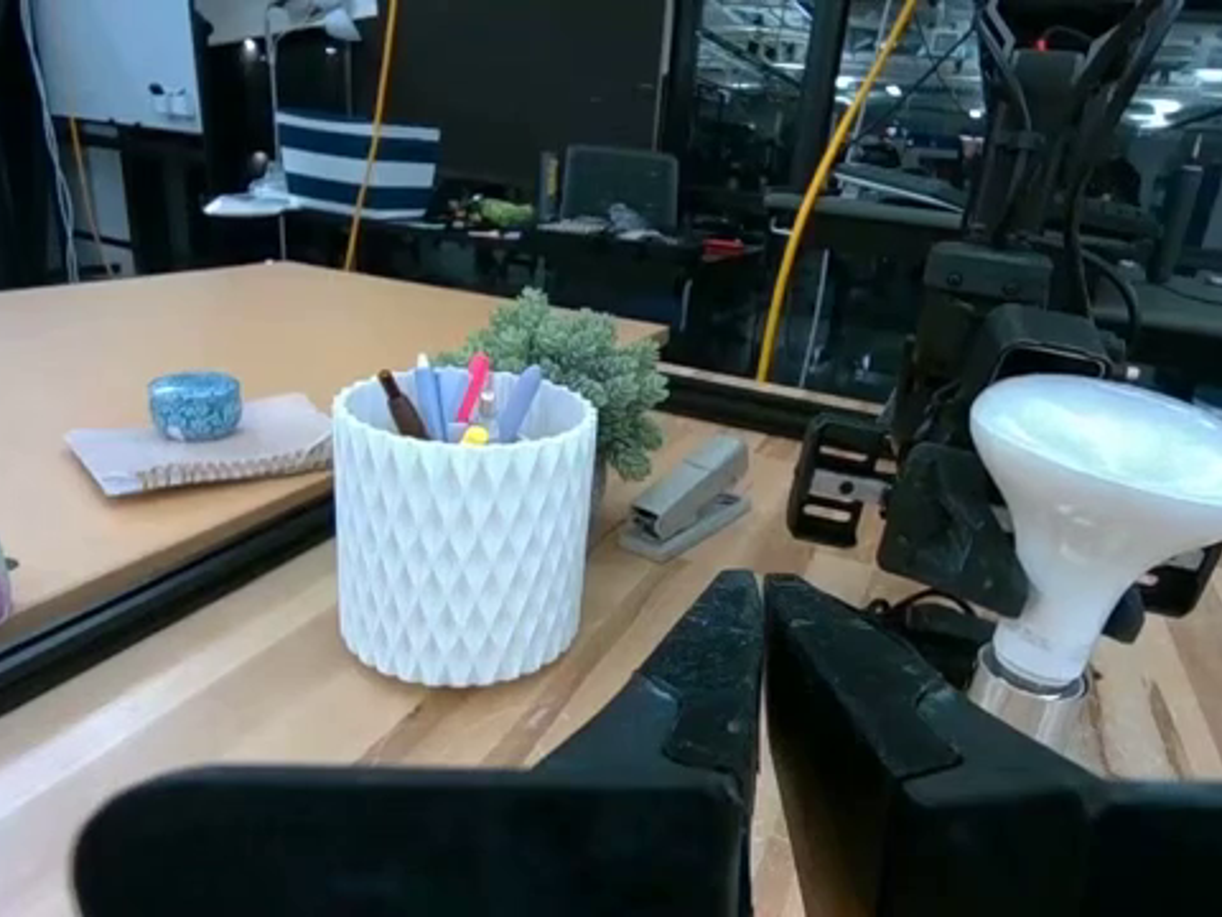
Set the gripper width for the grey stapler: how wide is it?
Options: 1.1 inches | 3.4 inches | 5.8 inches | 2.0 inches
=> 2.0 inches
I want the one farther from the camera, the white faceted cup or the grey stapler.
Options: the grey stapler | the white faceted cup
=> the grey stapler
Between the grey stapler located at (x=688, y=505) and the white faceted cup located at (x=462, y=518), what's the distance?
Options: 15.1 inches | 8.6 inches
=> 8.6 inches
